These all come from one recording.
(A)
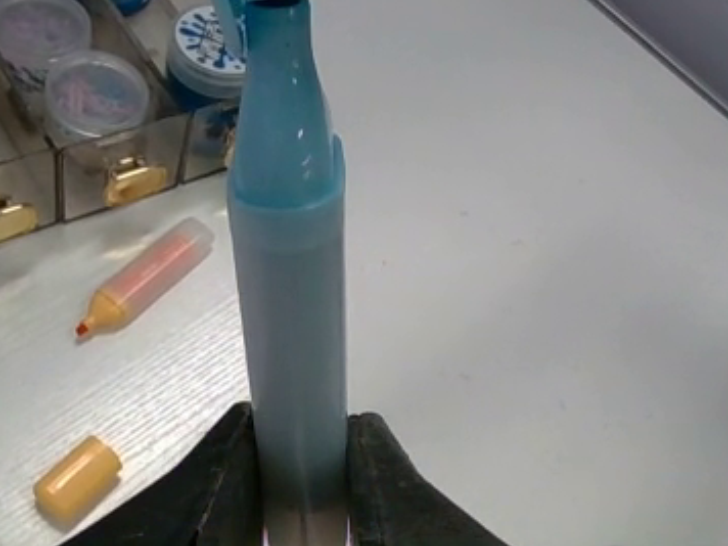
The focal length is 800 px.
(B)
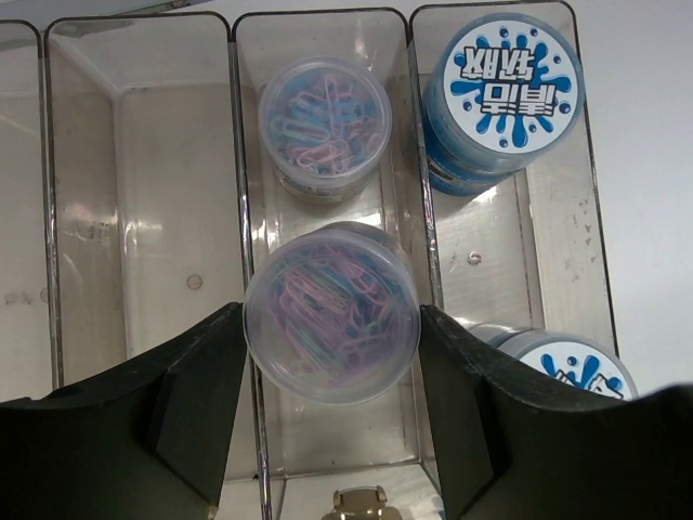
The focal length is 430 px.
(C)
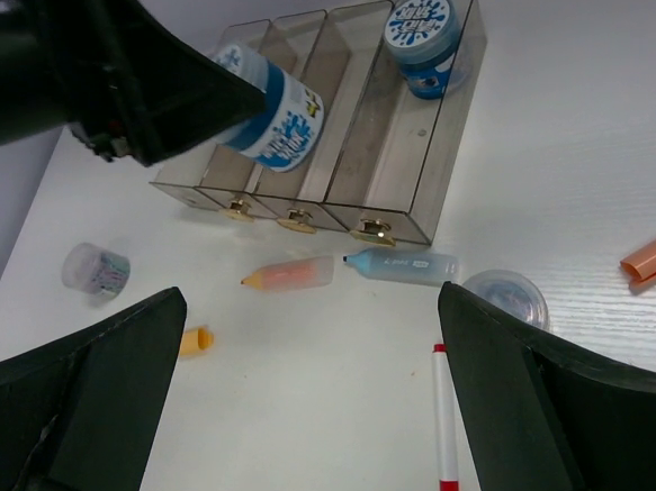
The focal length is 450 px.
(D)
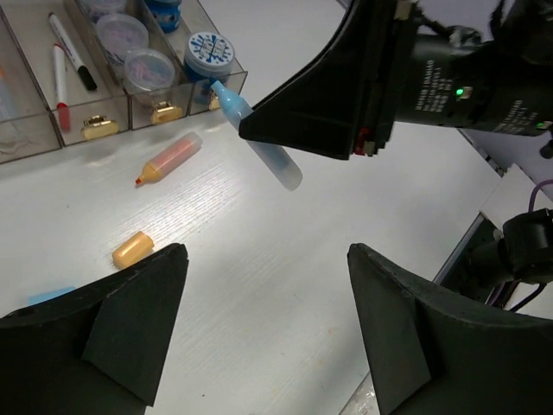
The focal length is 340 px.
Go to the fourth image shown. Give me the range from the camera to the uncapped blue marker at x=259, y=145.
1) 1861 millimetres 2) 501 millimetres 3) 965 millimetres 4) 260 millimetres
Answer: 4
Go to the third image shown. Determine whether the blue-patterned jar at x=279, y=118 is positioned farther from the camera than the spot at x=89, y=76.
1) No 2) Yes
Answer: 2
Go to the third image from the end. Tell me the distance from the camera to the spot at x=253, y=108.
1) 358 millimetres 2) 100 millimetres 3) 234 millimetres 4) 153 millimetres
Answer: 3
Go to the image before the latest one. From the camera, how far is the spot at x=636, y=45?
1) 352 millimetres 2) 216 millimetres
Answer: 1
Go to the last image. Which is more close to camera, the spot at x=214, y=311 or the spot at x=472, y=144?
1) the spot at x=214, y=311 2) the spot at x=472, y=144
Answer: 1
